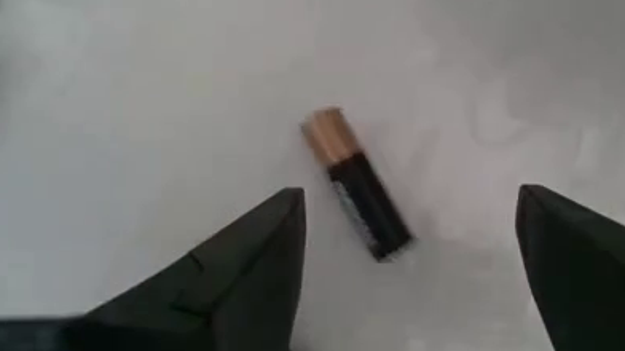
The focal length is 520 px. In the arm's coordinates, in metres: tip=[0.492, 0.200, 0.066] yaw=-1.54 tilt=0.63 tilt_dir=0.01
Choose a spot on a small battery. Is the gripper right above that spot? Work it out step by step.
Small battery: pixel (330, 138)
Going straight down, the gripper lands at: (395, 230)
Offset right in the image ~ -0.019 m
Offset up in the image ~ 0.029 m
Image right, in the arm's axes = (cos(yaw), sin(yaw)) = (cos(-1.54), sin(-1.54)) = (0.031, -1.000)
Image up, in the arm's axes = (-sin(yaw), cos(yaw)) = (1.000, 0.031)
Move = offset right * image right + offset up * image up = -0.019 * (0.031, -1.000) + 0.029 * (1.000, 0.031) = (0.028, 0.020) m
Goal = tip + move = (0.492, 0.200) + (0.028, 0.020) = (0.520, 0.220) m
Length of the move = sqrt(0.028**2 + 0.020**2) = 0.034 m
Lined up (within 0.02 m)? 0.034 >= 0.02, so no
